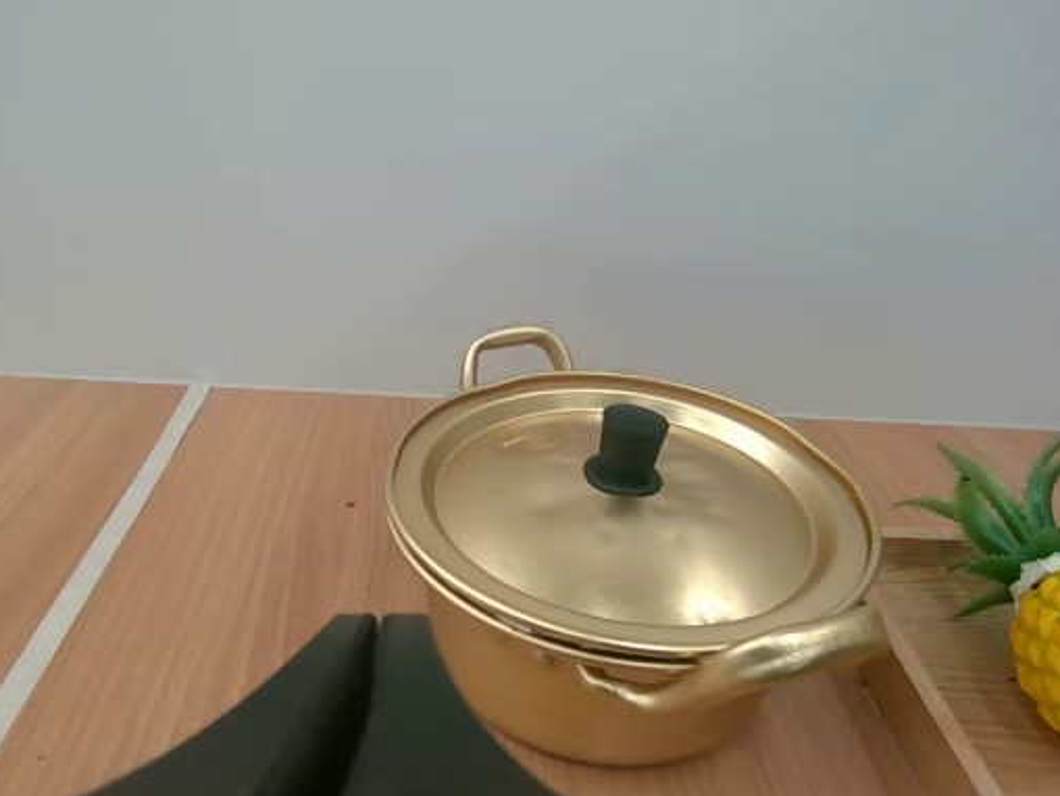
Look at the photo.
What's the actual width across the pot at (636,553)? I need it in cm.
approx. 15.8 centimeters
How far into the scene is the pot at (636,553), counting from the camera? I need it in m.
approx. 0.255 meters
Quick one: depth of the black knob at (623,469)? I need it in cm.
approx. 27.6 centimeters
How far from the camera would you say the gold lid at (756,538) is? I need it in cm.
approx. 26.9 centimeters
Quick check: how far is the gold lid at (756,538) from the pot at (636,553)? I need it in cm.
approx. 4.6 centimeters
